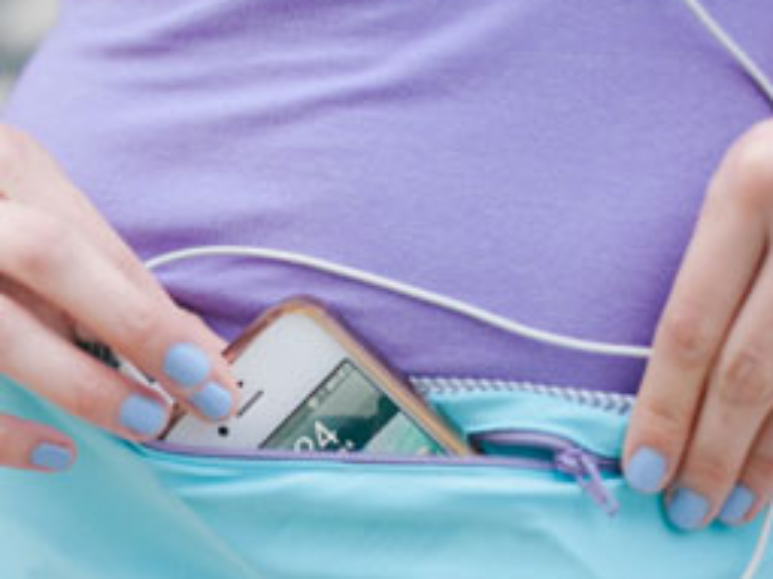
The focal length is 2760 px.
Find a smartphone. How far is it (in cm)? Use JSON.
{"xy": [316, 395], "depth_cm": 72.4}
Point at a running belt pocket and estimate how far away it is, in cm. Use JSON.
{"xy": [477, 571], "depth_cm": 70.1}
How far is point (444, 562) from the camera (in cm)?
70.4
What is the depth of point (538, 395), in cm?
71.5
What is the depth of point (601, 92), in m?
0.712
